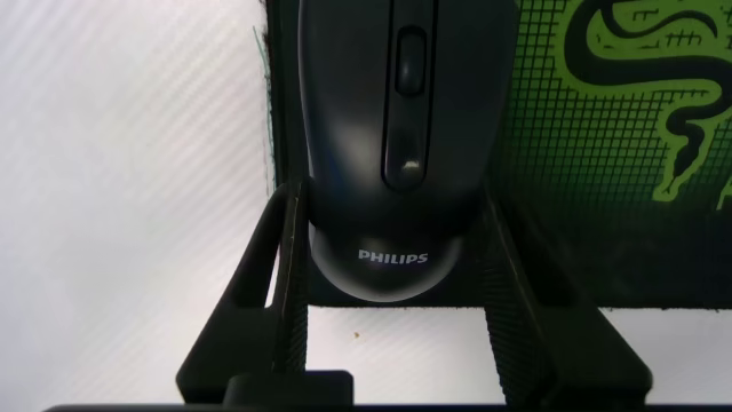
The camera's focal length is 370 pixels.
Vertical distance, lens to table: 144 mm
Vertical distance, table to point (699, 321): 0 mm
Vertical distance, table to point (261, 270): 64 mm
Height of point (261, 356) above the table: 90 mm
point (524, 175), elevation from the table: 0 mm
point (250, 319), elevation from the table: 81 mm
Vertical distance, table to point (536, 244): 59 mm
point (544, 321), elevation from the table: 83 mm
